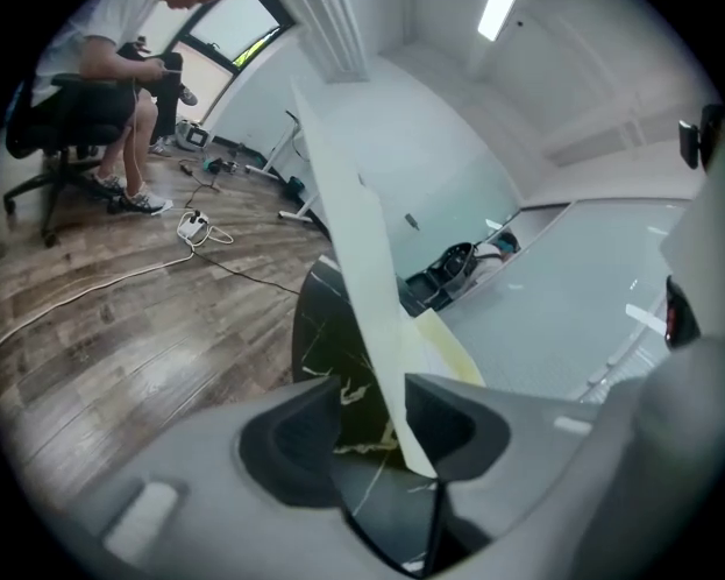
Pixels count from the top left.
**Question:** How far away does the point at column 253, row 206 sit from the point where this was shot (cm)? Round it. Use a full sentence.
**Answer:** The point at column 253, row 206 lies at roughly 138 cm from the camera.

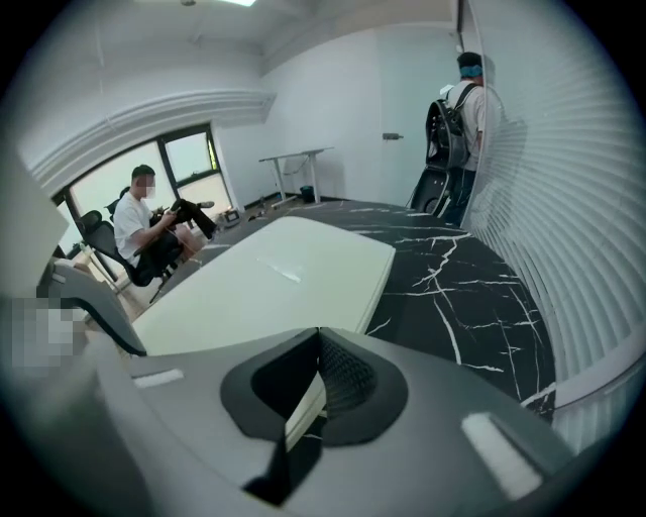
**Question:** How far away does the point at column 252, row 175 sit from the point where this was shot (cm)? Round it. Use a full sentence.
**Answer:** The point at column 252, row 175 lies at roughly 261 cm from the camera.

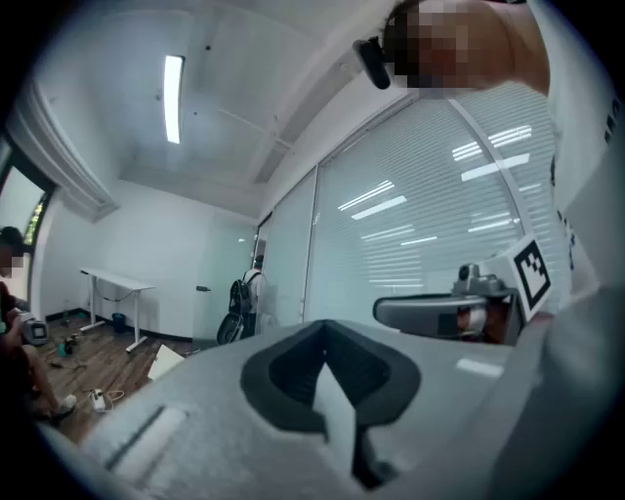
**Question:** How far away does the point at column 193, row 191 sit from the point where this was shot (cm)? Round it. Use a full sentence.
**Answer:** The point at column 193, row 191 lies at roughly 213 cm from the camera.

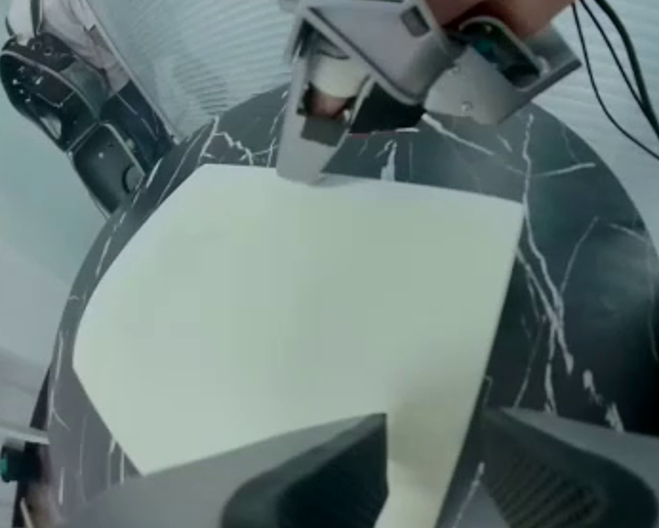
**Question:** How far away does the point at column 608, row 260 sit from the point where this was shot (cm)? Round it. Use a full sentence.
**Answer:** The point at column 608, row 260 lies at roughly 16 cm from the camera.

